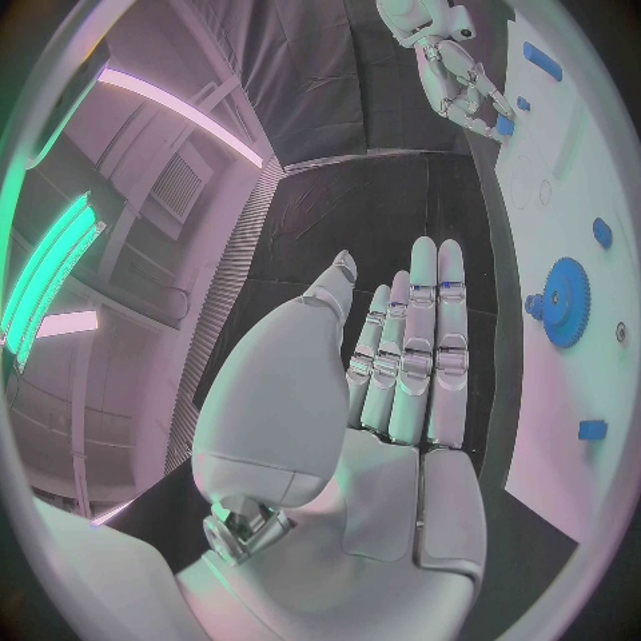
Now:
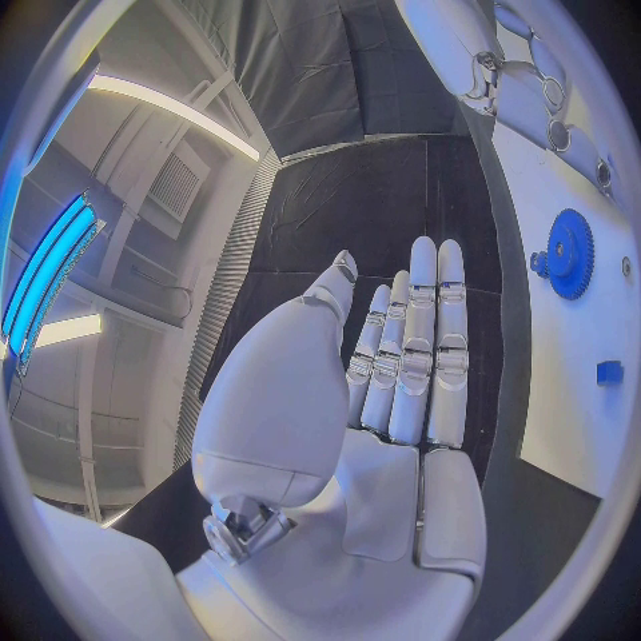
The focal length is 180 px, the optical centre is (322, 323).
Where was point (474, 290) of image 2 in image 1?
[471, 310]
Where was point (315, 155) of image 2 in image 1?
[318, 166]
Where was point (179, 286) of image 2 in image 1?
[177, 287]
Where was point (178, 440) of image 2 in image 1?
[170, 441]
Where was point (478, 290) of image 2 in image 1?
[474, 310]
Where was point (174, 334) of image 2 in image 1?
[170, 335]
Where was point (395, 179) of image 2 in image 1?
[396, 195]
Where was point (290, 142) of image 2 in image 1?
[293, 151]
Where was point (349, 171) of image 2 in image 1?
[351, 184]
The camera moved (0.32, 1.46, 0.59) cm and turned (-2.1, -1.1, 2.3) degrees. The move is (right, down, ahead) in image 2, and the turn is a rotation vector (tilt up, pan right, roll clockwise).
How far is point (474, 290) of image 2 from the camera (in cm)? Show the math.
Match in image 1: (471, 310)
Lens distortion: too large to triangulate
Depth ≈ 52.6 cm
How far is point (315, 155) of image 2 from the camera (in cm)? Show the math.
Match in image 1: (318, 166)
Lens distortion: too large to triangulate
Depth ≈ 105.6 cm
